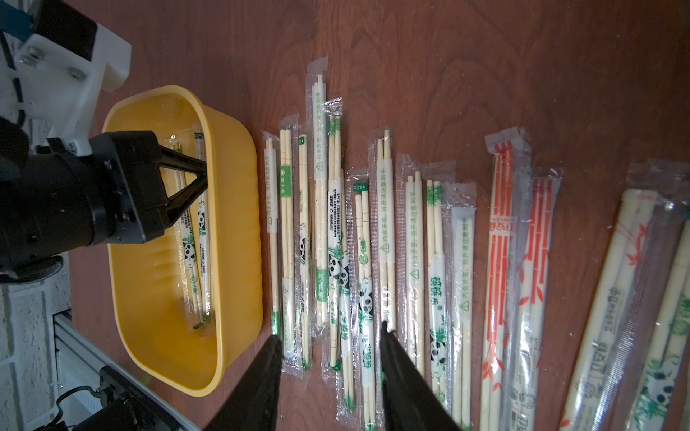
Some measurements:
the shallow yellow plastic storage box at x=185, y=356 L-R distance from jaws: 15.6 centimeters to the left
the shallow yellow plastic storage box approach depth from the fingertips: 9.7 centimeters
vertical error from the gripper axis to the shallow yellow plastic storage box, wrist view: 14.6 centimeters down
